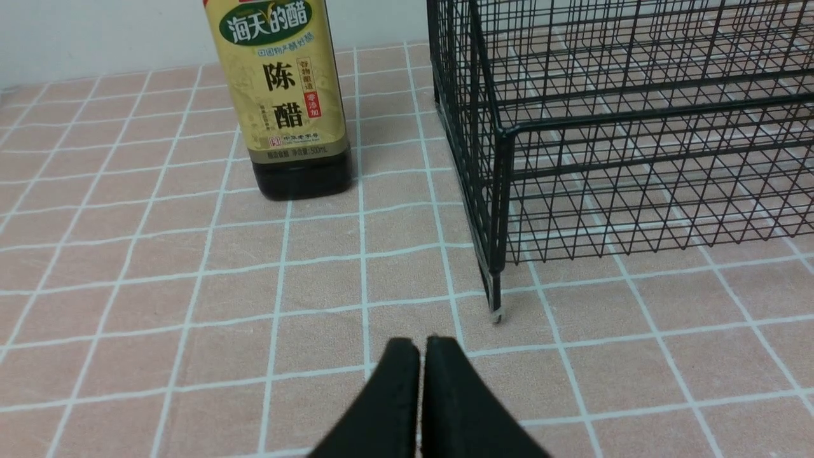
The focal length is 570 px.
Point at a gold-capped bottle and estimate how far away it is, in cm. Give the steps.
Location: (272, 34)
Edges: (233, 103), (338, 85)
Size in the image = √((338 − 233)² + (103 − 85)²) = 107 px
Real size ≈ 6.0 cm
Depth = focal length × real size / size in the image = 570 × 6.0 / 107 = 32.0 cm
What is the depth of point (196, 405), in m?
0.260
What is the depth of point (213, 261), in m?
0.335
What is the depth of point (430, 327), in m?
0.287
